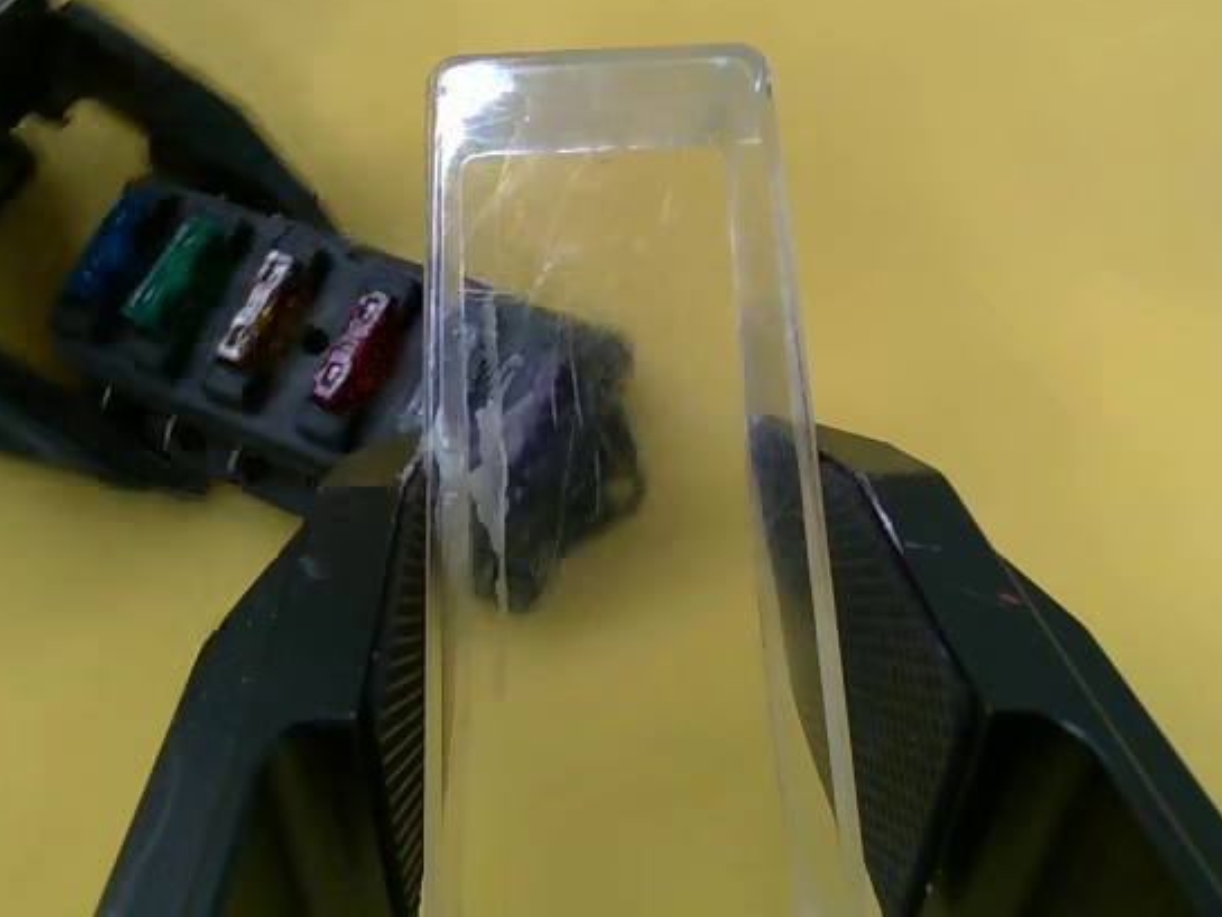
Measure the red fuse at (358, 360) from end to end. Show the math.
Physical span ≈ 2.2 cm
Edges: (330, 409), (393, 303)
Span in pixels = √((393 - 330)² + (409 - 303)²) = 123 px
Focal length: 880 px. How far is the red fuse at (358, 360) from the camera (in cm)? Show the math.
Depth = focal length · physical span / span in pixels = 880 · 2.2 / 123 = 15.7 cm
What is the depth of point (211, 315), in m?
0.163
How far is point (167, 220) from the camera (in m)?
0.170
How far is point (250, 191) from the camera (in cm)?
17.5
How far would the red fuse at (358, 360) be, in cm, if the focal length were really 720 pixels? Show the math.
Depth = focal length · physical span / span in pixels = 720 · 2.2 / 123 = 12.9 cm
